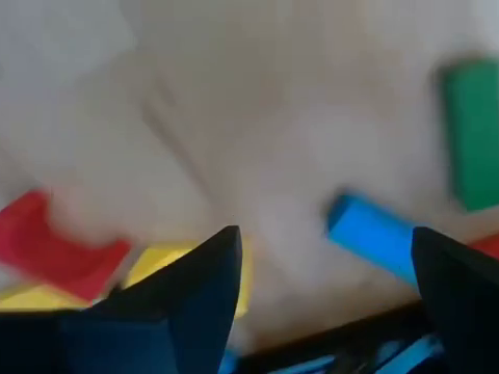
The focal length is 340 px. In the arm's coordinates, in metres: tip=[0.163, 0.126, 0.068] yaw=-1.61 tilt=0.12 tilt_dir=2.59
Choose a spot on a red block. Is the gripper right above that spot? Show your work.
Red block: at (22, 243)
Going straight down, the gripper lands at: (328, 155)
Error right in the image ~ -0.155 m
Error up in the image ~ -0.039 m
Image right, in the arm's axes = (cos(yaw), sin(yaw)) = (cos(-1.61), sin(-1.61)) = (-0.039, -0.999)
Image up, in the arm's axes = (-sin(yaw), cos(yaw)) = (0.999, -0.039)
Move = error right * image right + error up * image up = -0.155 * (-0.039, -0.999) + (-0.039) * (0.999, -0.039) = (-0.033, 0.156) m
Goal = tip + move = (0.163, 0.126) + (-0.033, 0.156) = (0.130, 0.282) m
Length of the move = sqrt((-0.033)**2 + 0.156**2) = 0.159 m
Lined up (within 0.02 m)? 0.159 >= 0.02, so no
